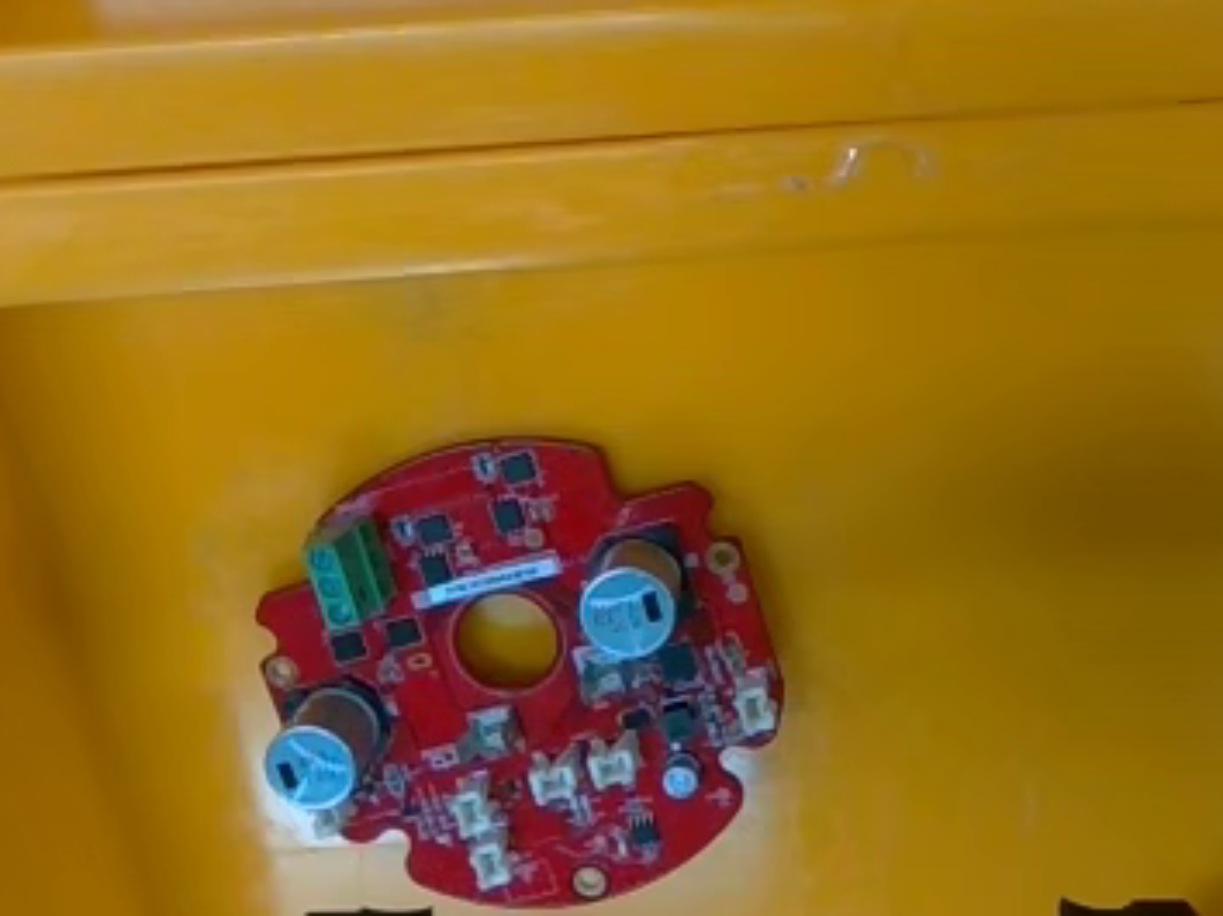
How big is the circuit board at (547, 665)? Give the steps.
True size ≈ 7.4 cm
Opposite edges: (370, 725), (754, 597)
Size in pixels = √((754 − 370)² + (725 − 597)²) = 405 px
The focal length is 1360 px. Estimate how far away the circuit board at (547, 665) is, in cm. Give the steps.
Distance from the camera = focal length × true size / size in pixels = 1360 × 7.4 / 405 = 24.8 cm
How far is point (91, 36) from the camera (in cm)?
15.7
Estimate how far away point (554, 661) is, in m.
0.248
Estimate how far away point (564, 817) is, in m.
0.250
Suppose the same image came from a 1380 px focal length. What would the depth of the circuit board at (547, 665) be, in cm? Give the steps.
Distance from the camera = focal length × true size / size in pixels = 1380 × 7.4 / 405 = 25.2 cm
